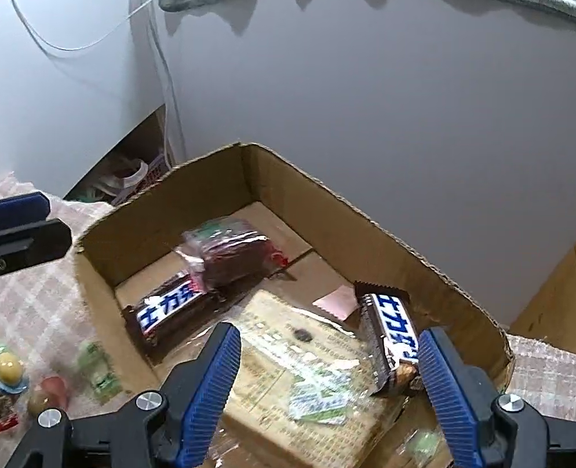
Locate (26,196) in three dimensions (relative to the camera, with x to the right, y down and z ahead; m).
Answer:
(-0.152, -0.022, 0.165)

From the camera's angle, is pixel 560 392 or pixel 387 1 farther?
pixel 387 1

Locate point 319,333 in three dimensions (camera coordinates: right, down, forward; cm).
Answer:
(1.7, 5.7, 19.7)

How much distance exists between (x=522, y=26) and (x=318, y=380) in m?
0.529

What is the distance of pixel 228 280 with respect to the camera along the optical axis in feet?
0.803

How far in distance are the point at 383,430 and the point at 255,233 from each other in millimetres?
155

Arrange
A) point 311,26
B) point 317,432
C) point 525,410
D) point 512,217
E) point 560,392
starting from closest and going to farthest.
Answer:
point 525,410 → point 317,432 → point 560,392 → point 311,26 → point 512,217

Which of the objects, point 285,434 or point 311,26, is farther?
point 311,26

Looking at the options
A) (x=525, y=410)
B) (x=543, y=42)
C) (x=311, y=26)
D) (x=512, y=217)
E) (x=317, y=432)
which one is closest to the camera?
(x=525, y=410)

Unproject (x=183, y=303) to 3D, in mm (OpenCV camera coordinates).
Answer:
(-71, 46, 233)

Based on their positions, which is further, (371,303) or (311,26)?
(311,26)

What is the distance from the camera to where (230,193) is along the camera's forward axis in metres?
0.305

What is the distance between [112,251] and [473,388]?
0.853ft

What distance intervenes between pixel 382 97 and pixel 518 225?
14.73 inches

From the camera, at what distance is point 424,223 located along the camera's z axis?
70.8 centimetres

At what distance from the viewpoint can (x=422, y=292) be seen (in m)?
0.202

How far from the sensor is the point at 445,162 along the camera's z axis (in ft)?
1.930

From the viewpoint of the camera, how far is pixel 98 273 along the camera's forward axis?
0.254 meters

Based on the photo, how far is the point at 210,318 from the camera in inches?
9.71

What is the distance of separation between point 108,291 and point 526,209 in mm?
682

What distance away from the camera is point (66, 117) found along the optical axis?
1.754 ft

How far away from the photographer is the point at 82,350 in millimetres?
241

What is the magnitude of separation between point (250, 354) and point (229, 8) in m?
0.593
